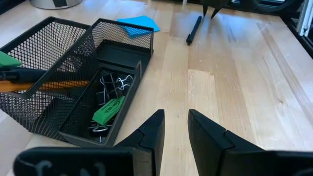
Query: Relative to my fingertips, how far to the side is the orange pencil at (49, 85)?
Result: 10.5 centimetres to the left
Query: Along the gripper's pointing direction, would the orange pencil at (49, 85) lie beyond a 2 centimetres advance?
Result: Yes
